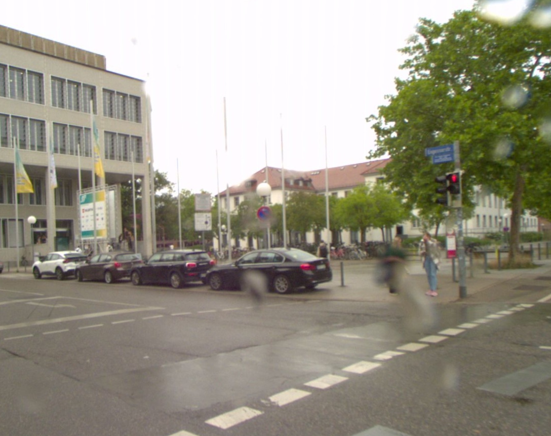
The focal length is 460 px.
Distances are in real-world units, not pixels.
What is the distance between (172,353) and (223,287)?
9010 mm

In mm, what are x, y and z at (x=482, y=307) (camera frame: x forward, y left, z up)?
(11116, -4471, -2049)

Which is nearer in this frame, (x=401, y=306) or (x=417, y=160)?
(x=401, y=306)

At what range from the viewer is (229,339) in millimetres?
7717

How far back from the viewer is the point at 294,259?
14772mm

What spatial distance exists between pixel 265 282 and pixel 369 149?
8.61 metres

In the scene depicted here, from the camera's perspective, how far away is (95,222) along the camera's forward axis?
2496cm

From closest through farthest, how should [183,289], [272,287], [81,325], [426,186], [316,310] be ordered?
[81,325], [316,310], [272,287], [183,289], [426,186]

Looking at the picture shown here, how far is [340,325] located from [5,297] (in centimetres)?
1243

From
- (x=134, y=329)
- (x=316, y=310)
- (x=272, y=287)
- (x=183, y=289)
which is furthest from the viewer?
(x=183, y=289)

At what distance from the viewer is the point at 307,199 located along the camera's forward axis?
4130 cm

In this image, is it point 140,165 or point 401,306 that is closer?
point 401,306

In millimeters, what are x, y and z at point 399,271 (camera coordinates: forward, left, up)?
(13447, -3248, -1543)

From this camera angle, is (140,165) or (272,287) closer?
(272,287)

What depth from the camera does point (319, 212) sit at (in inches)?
1602

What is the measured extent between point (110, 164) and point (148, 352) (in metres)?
40.6

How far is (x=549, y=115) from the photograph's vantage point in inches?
695

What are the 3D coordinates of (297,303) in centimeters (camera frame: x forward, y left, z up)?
(1289, -47, -239)

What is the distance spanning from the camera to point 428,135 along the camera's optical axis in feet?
64.0

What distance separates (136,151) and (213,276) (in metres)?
35.1

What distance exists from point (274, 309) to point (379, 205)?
29.2 m

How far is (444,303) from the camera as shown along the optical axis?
11.9 meters

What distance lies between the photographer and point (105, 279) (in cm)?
2030
